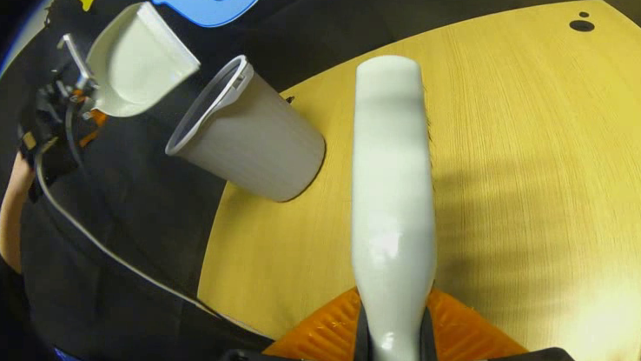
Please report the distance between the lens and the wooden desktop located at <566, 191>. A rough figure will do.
The wooden desktop located at <566, 191> is at a depth of 216 mm.
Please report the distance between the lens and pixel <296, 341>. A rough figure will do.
Pixel <296, 341> is at a depth of 92 mm.
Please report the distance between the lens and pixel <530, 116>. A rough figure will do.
Pixel <530, 116> is at a depth of 287 mm.
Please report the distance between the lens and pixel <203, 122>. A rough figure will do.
Pixel <203, 122> is at a depth of 367 mm.
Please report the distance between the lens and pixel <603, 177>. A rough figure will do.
Pixel <603, 177> is at a depth of 187 mm.
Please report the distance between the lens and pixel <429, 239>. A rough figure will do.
Pixel <429, 239> is at a depth of 98 mm.
